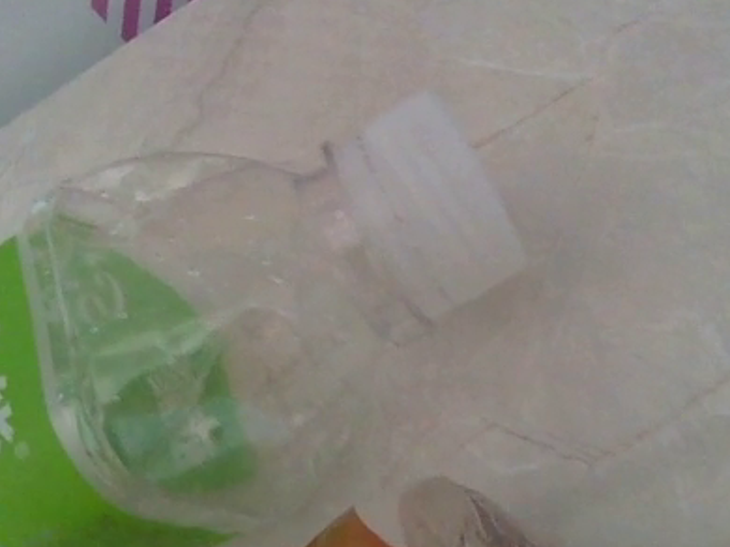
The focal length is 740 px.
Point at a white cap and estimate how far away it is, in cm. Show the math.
Location: (425, 203)
Endpoints: (376, 121), (475, 297)
Size in pixels = sqrt((475 - 376)^2 + (297 - 121)^2) = 202 px
Real size: about 3.1 cm
Distance = focal length * real size / size in pixels = 740 * 3.1 / 202 = 11.4 cm
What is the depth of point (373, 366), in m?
0.144
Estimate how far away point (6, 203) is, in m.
0.206
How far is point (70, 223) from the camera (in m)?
0.114
